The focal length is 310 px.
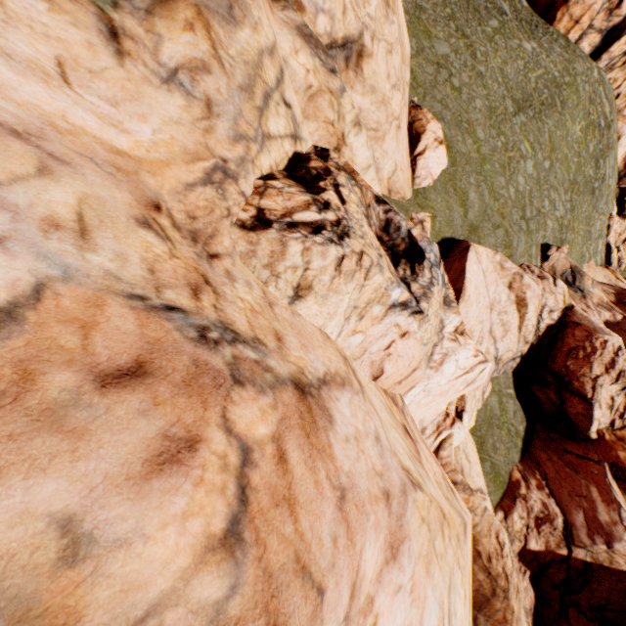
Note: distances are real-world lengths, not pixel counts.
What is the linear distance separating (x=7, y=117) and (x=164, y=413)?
10.5ft

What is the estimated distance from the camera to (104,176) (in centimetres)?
348

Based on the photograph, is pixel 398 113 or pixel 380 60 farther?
pixel 398 113

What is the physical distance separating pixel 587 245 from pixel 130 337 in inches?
1425

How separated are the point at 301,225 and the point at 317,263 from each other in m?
0.70

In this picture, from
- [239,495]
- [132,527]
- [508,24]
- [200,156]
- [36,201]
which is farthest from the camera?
[508,24]

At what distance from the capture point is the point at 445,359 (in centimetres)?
790

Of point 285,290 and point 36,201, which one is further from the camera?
point 285,290

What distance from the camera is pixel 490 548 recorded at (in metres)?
10.9

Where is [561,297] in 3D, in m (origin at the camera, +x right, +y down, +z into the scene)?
(13.91, -0.85, 17.48)

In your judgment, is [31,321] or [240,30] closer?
[31,321]

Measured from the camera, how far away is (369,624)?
8.03 feet

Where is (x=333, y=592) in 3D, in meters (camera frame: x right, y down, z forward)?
(0.13, 1.80, 2.02)

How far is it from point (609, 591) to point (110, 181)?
21330 millimetres

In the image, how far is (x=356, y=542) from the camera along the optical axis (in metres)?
2.38

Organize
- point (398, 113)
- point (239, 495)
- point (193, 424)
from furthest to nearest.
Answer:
1. point (398, 113)
2. point (193, 424)
3. point (239, 495)

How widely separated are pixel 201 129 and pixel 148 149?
1.12 meters

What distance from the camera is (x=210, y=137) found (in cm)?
507

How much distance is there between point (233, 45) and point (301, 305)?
4840 mm

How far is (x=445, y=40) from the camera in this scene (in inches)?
682

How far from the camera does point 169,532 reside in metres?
1.64

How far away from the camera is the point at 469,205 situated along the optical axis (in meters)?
15.2

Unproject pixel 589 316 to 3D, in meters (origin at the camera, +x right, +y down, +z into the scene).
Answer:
(15.23, 0.19, 17.25)
